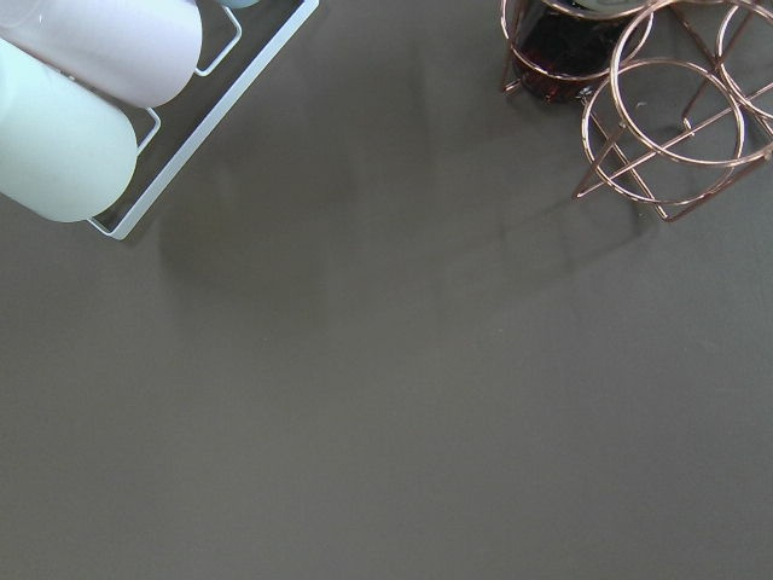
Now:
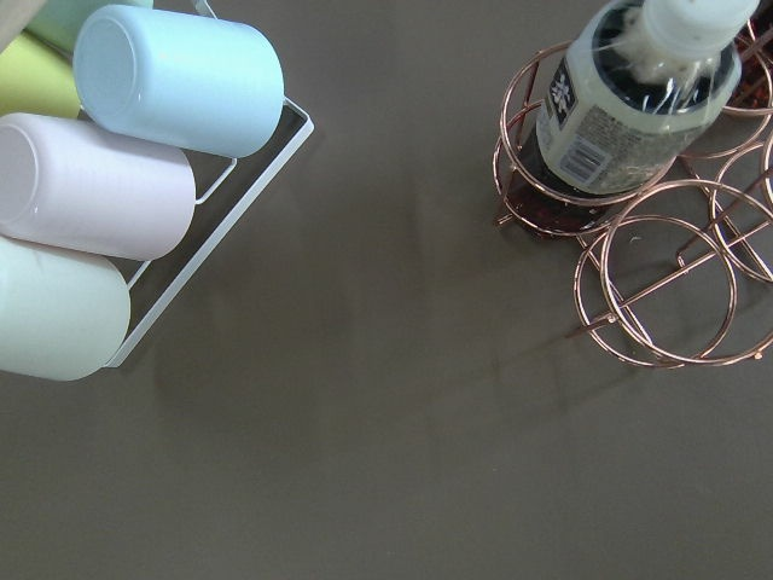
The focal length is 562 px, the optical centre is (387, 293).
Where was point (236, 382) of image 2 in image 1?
[241, 252]
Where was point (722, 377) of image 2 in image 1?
[729, 237]
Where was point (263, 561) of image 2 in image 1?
[270, 424]
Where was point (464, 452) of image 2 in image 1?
[470, 314]
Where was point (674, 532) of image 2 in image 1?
[680, 386]
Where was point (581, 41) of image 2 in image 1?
out of view
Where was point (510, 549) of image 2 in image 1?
[516, 406]
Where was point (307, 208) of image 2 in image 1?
[312, 82]
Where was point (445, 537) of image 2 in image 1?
[451, 396]
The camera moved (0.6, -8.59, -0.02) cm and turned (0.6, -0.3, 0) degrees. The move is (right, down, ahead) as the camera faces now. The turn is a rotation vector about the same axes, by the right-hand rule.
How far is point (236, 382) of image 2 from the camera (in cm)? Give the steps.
In image 1: (241, 252)
Lens distortion: small
With the camera's turn undone = (241, 252) rotated by (-0.6, 0.3, 0) degrees = (244, 258)
Disparity in y = 258 - 382 = -124 px
Pixels from centre = 258 - 293 = -35 px
Depth = (focal length * move down - pixels from centre * move ahead) / disparity = (562 * (-8.59) - (-35) * (-0.02)) / (-124) = (-4827.58 - 0.7) / (-124) = -4828.28 / (-124) = 38.9 cm
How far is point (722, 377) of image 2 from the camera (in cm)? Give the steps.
In image 1: (729, 237)
Lens distortion: small
With the camera's turn undone = (729, 237) rotated by (-0.6, 0.3, 0) degrees = (733, 243)
Disparity in y = 243 - 377 = -134 px
Pixels from centre = 243 - 293 = -50 px
Depth = (focal length * move down - pixels from centre * move ahead) / disparity = (562 * (-8.59) - (-50) * (-0.02)) / (-134) = (-4827.58 - 1) / (-134) = -4828.58 / (-134) = 36.0 cm
